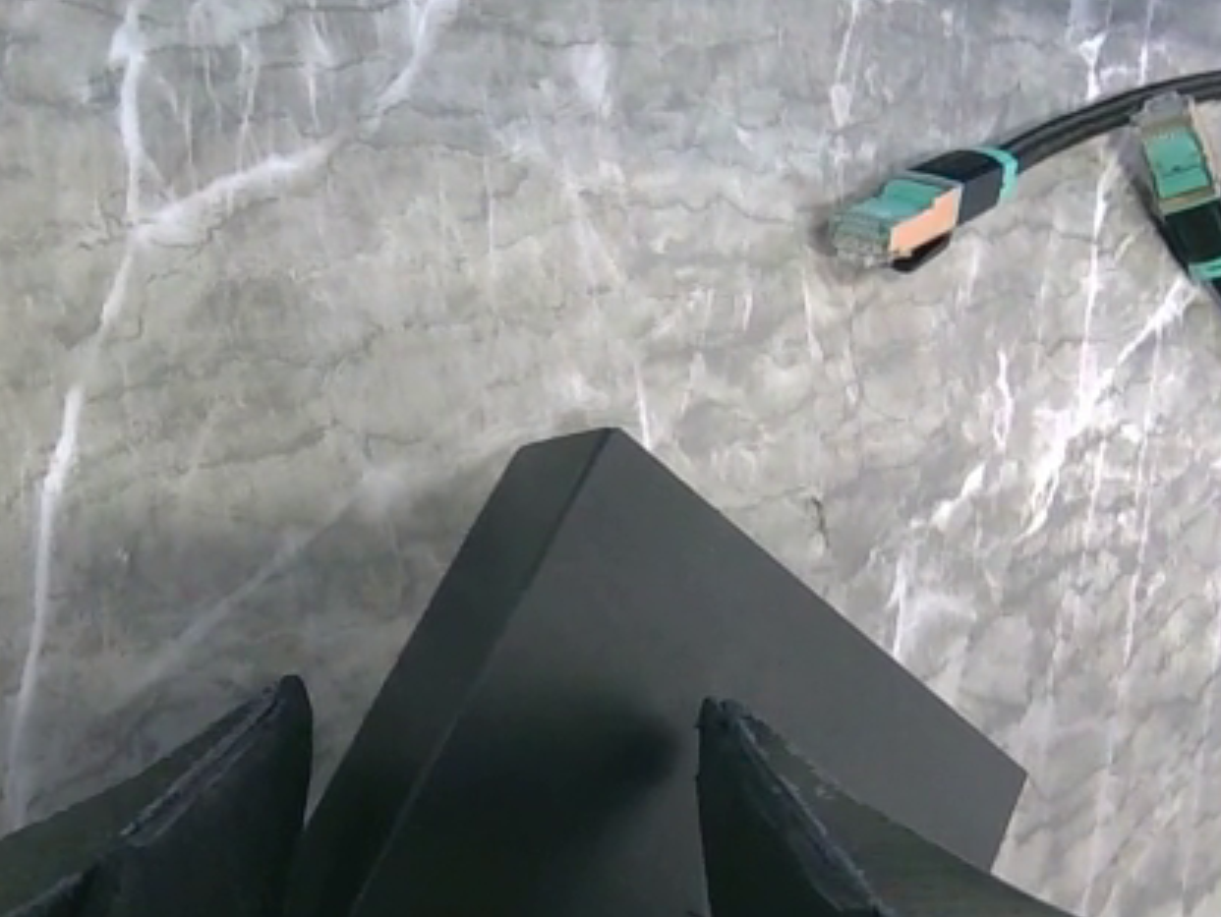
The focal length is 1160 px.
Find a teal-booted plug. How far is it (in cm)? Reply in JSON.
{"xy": [895, 228], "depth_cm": 19.7}
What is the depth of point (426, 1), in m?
0.165
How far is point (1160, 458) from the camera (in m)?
0.256
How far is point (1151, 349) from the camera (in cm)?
25.5
